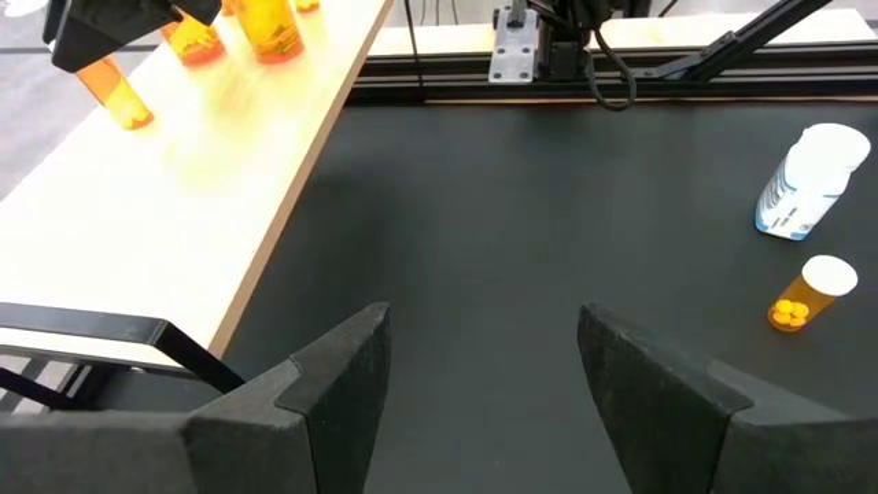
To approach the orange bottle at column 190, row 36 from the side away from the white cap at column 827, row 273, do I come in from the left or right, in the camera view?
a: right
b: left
b
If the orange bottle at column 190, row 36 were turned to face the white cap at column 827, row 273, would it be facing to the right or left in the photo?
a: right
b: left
a
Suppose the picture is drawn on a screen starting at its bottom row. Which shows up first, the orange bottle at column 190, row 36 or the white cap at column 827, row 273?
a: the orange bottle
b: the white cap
b
